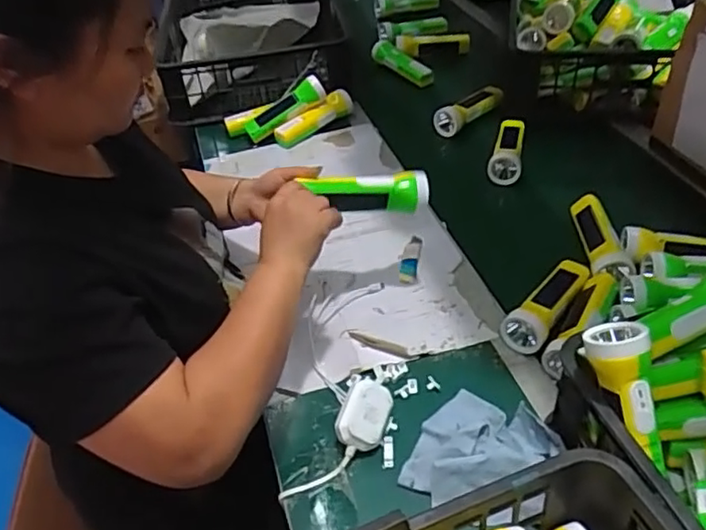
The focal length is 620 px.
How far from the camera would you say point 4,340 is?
500 mm

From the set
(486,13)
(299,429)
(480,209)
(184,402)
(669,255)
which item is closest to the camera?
(184,402)

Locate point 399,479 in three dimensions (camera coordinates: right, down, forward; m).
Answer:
(0.051, 0.234, 0.677)

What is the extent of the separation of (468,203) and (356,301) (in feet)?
1.061

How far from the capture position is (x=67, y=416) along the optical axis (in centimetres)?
55.1

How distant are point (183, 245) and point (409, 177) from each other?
298 millimetres

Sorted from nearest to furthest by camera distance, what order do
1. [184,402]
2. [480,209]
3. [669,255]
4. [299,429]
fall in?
[184,402], [299,429], [669,255], [480,209]

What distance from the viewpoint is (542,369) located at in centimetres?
77.0

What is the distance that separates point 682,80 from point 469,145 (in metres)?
0.375

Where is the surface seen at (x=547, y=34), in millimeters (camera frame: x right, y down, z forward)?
(356, -422, 1156)

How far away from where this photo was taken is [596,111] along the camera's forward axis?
4.026 feet

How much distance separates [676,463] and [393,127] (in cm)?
103.7

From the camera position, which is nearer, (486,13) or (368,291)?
(368,291)

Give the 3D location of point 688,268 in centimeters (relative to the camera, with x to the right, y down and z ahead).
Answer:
(44.7, 0.5, 83.9)

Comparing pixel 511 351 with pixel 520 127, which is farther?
pixel 520 127

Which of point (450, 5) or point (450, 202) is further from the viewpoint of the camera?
point (450, 5)

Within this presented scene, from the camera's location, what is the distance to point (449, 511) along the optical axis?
0.504 meters

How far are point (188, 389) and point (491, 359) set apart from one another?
407 millimetres

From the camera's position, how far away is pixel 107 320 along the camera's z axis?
533 mm

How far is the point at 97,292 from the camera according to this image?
55.3 centimetres

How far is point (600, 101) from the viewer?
1210 mm

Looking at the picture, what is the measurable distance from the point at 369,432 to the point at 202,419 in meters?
0.219

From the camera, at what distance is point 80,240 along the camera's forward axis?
1.854 feet
